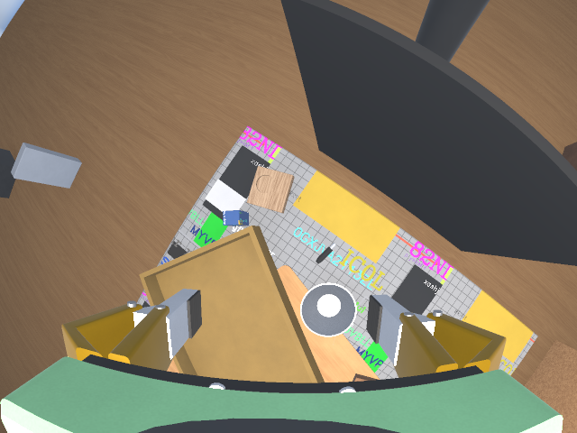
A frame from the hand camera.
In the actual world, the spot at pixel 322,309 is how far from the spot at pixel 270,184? 230 mm
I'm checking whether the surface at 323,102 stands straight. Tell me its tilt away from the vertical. 0°
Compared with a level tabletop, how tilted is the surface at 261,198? 0°
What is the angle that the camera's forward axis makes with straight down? 10°
